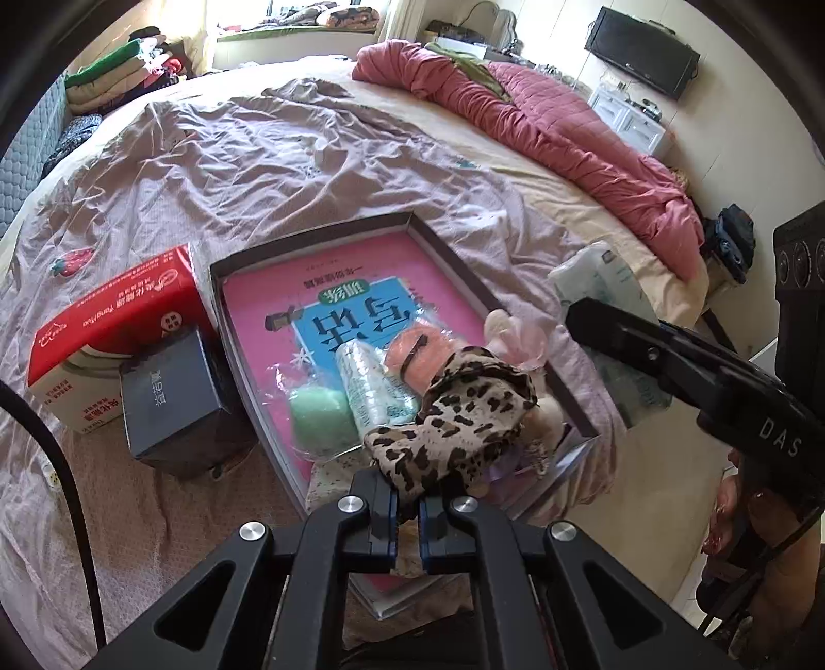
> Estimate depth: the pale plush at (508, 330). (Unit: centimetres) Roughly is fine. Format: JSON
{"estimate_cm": 21}
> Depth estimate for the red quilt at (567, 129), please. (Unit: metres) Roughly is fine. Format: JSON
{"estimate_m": 0.57}
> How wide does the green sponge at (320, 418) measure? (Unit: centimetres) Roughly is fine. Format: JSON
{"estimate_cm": 4}
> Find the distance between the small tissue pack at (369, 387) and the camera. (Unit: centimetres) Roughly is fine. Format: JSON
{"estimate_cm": 19}
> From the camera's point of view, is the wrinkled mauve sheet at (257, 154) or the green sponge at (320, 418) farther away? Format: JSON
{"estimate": "wrinkled mauve sheet"}
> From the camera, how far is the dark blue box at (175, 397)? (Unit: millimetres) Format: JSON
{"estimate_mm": 152}
